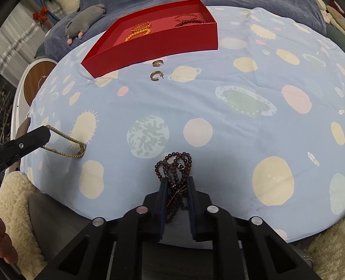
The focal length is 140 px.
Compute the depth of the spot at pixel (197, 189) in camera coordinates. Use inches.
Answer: Maybe 4.8 in.
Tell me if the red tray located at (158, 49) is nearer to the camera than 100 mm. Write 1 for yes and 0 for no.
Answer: 0
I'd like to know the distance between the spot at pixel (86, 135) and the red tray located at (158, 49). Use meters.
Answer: Around 0.171 m.
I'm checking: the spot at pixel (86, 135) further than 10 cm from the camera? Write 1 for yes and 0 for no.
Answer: 1
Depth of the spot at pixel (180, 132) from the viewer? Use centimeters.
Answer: Looks like 14.7 cm.
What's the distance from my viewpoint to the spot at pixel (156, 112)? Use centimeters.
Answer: The camera is 16.5 cm from the spot at pixel (156, 112).
